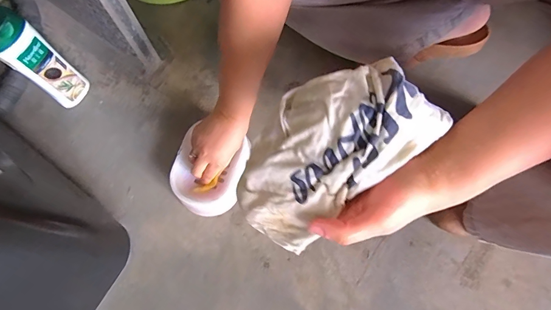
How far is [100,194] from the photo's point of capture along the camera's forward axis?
637 mm

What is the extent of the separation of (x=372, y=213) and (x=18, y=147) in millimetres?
661

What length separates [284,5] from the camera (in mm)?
403

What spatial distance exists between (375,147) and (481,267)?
1.466 feet

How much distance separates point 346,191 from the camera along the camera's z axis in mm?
284

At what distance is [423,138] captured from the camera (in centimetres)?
28.2

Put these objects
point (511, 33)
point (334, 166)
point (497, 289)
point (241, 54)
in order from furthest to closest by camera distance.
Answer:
point (511, 33)
point (497, 289)
point (241, 54)
point (334, 166)

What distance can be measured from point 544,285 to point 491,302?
0.091m

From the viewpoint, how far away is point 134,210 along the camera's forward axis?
0.623 meters

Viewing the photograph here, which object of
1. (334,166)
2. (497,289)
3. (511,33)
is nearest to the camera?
(334,166)

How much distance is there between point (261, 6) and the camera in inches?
15.02

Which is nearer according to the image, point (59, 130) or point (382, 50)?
point (382, 50)

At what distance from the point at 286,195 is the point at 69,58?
0.657 metres

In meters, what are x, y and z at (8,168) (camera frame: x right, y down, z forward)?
(-0.463, 0.024, 0.604)

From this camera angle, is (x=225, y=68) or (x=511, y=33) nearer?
(x=225, y=68)

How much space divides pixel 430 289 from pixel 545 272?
18.9 cm

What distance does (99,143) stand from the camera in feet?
2.168

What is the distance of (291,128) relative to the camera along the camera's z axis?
0.290 metres

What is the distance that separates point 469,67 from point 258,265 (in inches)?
21.47

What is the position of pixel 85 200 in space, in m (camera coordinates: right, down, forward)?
(-0.341, 0.082, 0.625)

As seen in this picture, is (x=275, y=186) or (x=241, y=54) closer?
(x=275, y=186)

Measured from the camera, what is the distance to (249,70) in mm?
449

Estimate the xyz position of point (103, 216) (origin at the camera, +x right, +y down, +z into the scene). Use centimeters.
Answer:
(-30.2, 10.8, 61.3)
